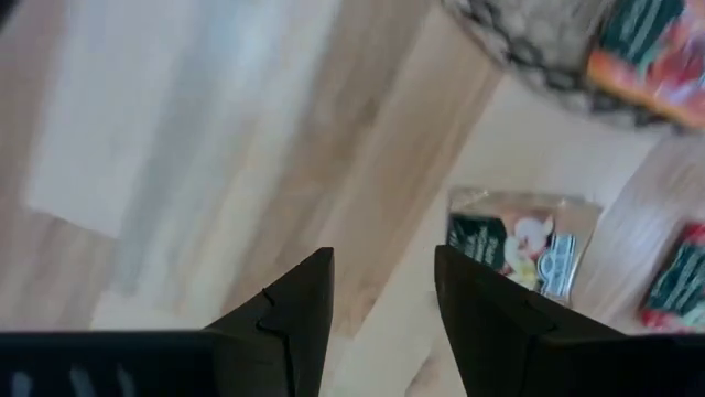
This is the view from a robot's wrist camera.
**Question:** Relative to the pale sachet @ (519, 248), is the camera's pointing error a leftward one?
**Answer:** yes

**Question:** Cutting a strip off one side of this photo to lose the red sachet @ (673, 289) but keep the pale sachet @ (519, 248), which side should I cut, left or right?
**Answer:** right

